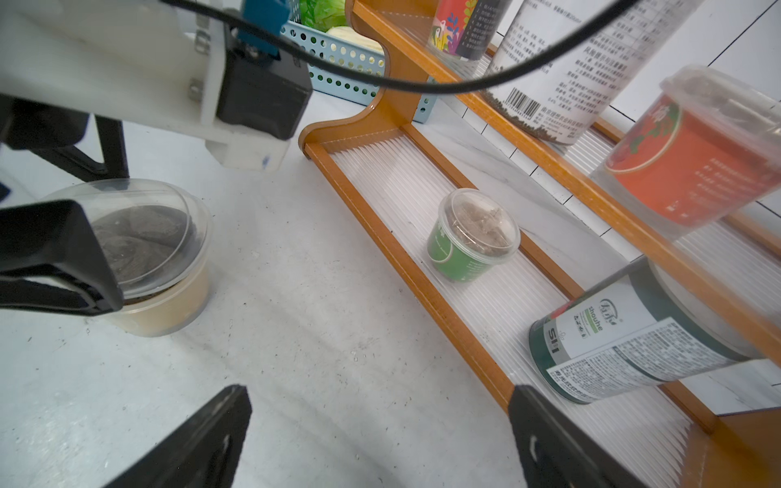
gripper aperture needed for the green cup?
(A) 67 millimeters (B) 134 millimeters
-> A
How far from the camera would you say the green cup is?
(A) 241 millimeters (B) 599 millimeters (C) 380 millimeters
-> A
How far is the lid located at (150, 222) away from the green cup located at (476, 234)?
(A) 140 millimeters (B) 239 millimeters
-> B
